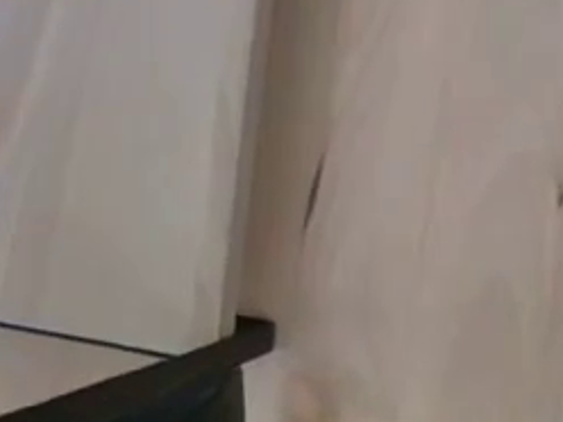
Query: Please report the distance between the lens and pixel <521, 311>. Answer in cm.
Result: 24.3
Query: Depth reading at pixel <60, 368> in cm?
Result: 30.8
Query: From this vantage point, how far off is pixel <80, 246> in cm?
Result: 25.4
Query: Say the depth of pixel <191, 162>. Answer in cm.
Result: 24.1
Query: how far is pixel <51, 239> from pixel <91, 5> in real life
Answer in cm.
Result: 7.8
Query: Estimate the camera's range to pixel <51, 239>. Answer in cm.
Result: 25.8
Query: Need depth of pixel <266, 66> from the camera. Answer in cm.
Result: 28.0
Query: depth from camera for pixel <91, 5>
Answer in cm.
Result: 25.5
